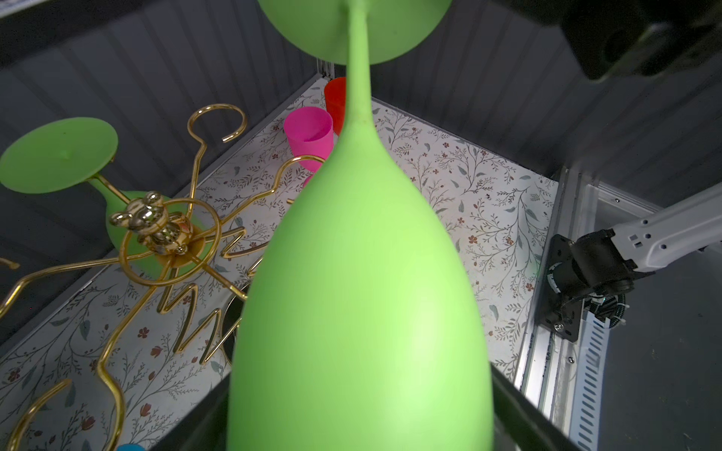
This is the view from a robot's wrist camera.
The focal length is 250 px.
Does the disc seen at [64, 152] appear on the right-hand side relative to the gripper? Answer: no
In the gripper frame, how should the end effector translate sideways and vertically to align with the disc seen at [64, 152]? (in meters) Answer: 0.23 m left and 0.05 m up
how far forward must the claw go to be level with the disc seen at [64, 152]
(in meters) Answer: 0.15 m
